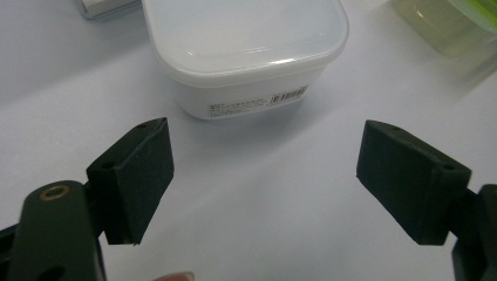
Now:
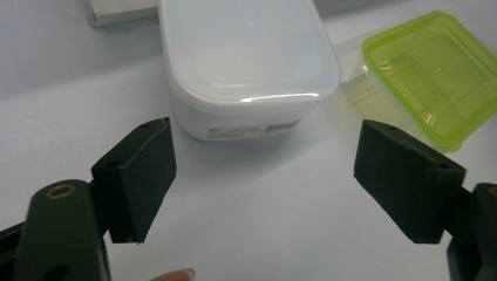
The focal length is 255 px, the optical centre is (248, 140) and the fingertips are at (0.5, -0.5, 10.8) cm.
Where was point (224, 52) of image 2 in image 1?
[213, 20]
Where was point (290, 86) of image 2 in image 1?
[290, 46]
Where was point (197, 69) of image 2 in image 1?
[185, 43]
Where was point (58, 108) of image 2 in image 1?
[61, 105]
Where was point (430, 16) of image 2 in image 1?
out of view
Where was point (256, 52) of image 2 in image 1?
[249, 14]
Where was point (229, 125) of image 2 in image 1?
[229, 100]
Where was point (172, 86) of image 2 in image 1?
[161, 65]
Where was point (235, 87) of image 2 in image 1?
[228, 56]
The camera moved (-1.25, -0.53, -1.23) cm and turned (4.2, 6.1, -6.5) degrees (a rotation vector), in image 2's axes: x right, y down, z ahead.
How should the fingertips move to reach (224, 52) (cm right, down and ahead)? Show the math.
In image 1: (213, 20)
Lens distortion: small
With the camera's turn undone = (213, 20) rotated by (-4.2, -6.1, 6.5) degrees = (199, 36)
Disparity in x = 199 - 224 = -25 px
Pixels from centre = 199 - 248 = -49 px
Depth = (focal length × move right - pixels from centre × move ahead) / disparity = (255 × (-1.25) - (-49) × (-1.23)) / (-25) = (-318.75 - 60.27) / (-25) = -379.02 / (-25) = 15.2 cm
Right of the camera = (x - centre x) × depth / focal length = (224 - 248) × 15.2 / 255 = -1.4 cm
Down from the camera = (y - centre y) × depth / focal length = (52 - 140) × 15.2 / 255 = -5.2 cm
From the fingertips = (right, down, depth) - fingertips = (-1.4, -5.2, 15.2) - (0.5, -0.5, 10.8) = (-1.9, -4.7, 4.4) cm
Between the fingers? no
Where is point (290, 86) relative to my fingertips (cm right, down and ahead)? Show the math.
In image 1: (290, 46)
Lens distortion: small
With the camera's turn undone = (290, 46) rotated by (-4.2, -6.1, 6.5) degrees = (271, 71)
Disparity in x = 271 - 290 = -19 px
Pixels from centre = 271 - 248 = 23 px
Depth = (focal length × move right - pixels from centre × move ahead) / disparity = (255 × (-1.25) - 23 × (-1.23)) / (-19) = (-318.75 - (-28.29)) / (-19) = -290.46 / (-19) = 15.3 cm
Right of the camera = (x - centre x) × depth / focal length = (290 - 248) × 15.3 / 255 = 2.5 cm
Down from the camera = (y - centre y) × depth / focal length = (86 - 140) × 15.3 / 255 = -3.2 cm
From the fingertips = (right, down, depth) - fingertips = (2.5, -3.2, 15.3) - (0.5, -0.5, 10.8) = (2.0, -2.7, 4.5) cm
Between the fingers? no
